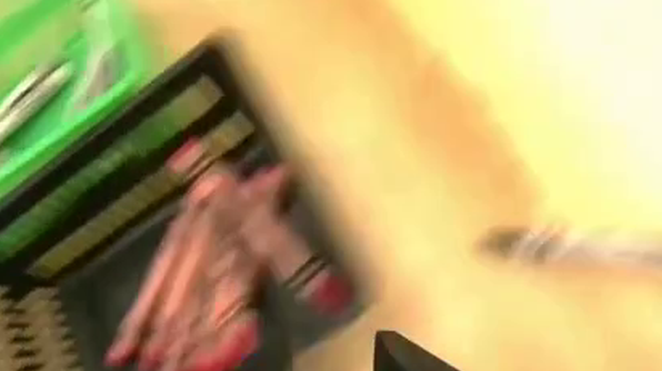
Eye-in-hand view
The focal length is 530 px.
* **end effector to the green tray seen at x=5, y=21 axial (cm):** 19.0
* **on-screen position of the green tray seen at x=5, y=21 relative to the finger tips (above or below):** above
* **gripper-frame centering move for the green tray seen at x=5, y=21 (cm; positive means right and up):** -15.4, 7.6
